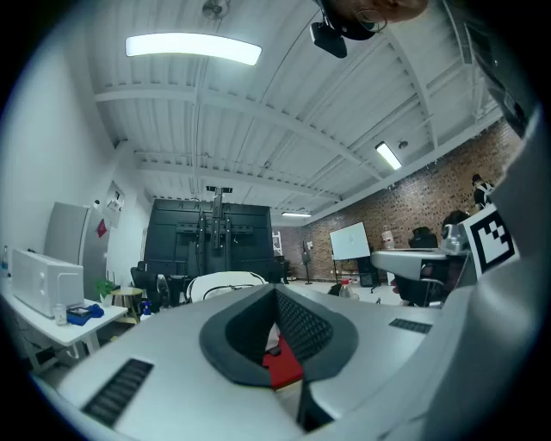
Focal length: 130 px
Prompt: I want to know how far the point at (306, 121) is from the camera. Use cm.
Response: 206.9 cm

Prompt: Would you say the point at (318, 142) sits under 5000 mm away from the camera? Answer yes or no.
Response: yes

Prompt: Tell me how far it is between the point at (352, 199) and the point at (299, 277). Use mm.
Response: 4180 mm

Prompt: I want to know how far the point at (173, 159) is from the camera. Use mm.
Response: 2159 mm

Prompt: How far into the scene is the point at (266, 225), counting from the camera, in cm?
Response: 162.6 cm

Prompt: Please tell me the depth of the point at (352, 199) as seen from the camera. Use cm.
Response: 490.1 cm

